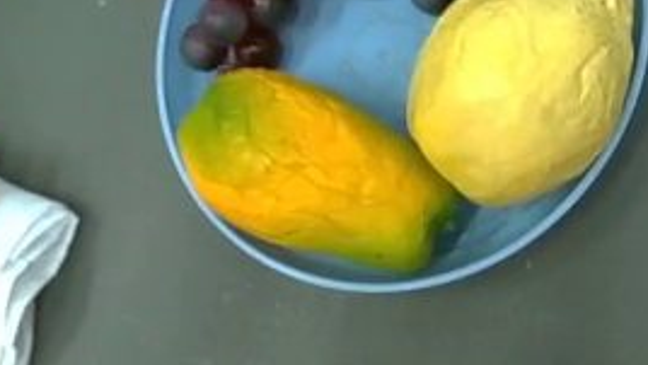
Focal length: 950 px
Operator: What's the distance from my viewpoint to the plate at (354, 47) in cm?
Robot: 39.7 centimeters
Operator: What is the true length of the yellow fruit at (291, 163), not its size in pixels in cm?
Robot: 10.1 centimeters
Operator: Compute the norm of the vector from the yellow fruit at (291, 163) to the plate at (354, 47). Measure in cm.
Robot: 8.7 centimeters
Operator: Planning a pinch grasp on the yellow fruit at (291, 163): how wide is it in cm?
Robot: 5.7 centimeters
Operator: Camera distance of the yellow fruit at (291, 163) in cm?
Robot: 33.7 centimeters
